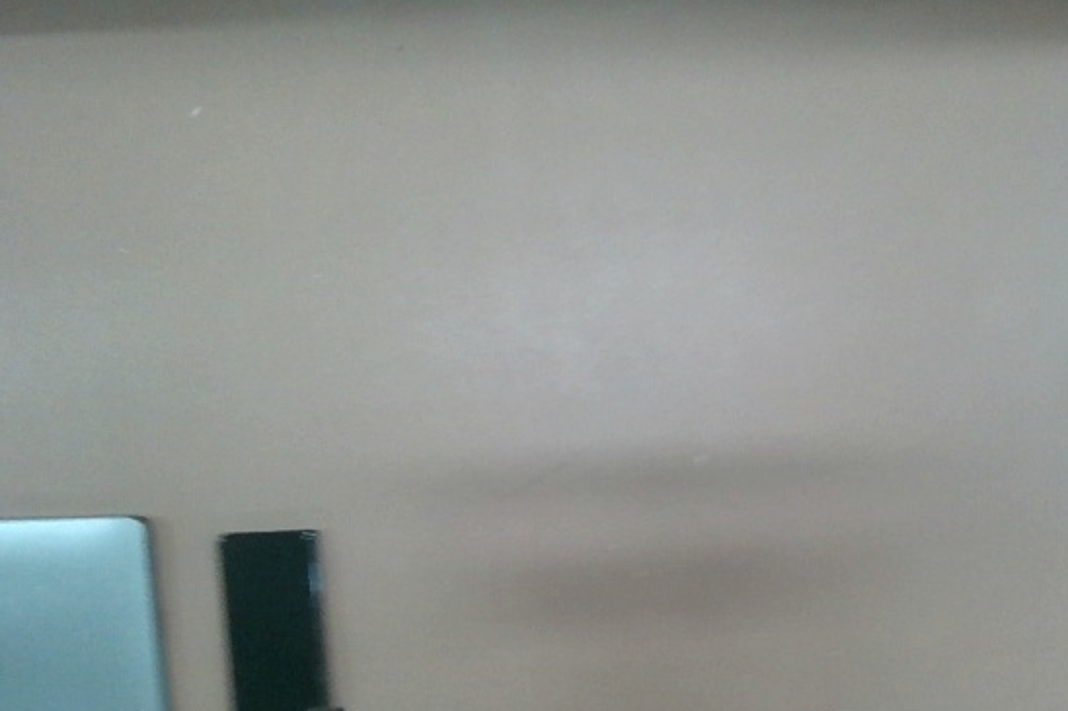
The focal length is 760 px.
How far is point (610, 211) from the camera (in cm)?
54.1
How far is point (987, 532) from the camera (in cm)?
56.9
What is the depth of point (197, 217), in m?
0.54
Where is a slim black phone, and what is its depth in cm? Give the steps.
Location: (269, 569)
Edge pixels: (229, 636), (322, 630)
Size in pixels = √((322 − 229)² + (636 − 630)²) = 93 px
True size ≈ 7.1 cm
Depth = focal length × true size / size in pixels = 760 × 7.1 / 93 = 58.0 cm
